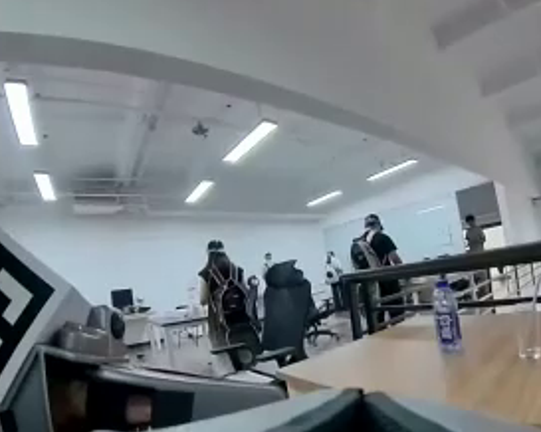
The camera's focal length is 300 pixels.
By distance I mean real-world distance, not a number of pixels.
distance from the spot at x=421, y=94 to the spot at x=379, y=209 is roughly 350 cm
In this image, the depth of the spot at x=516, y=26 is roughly 269 cm.
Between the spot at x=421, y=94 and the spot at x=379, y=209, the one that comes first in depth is the spot at x=421, y=94.
